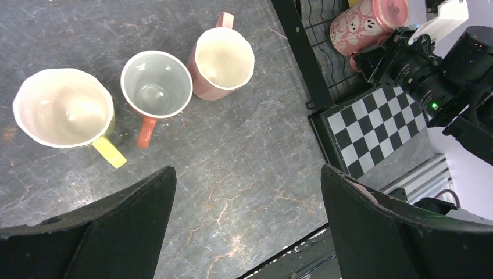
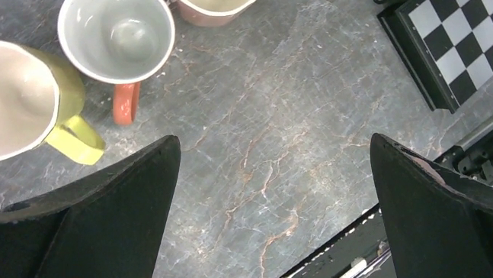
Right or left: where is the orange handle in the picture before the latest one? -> left
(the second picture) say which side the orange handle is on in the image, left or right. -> left
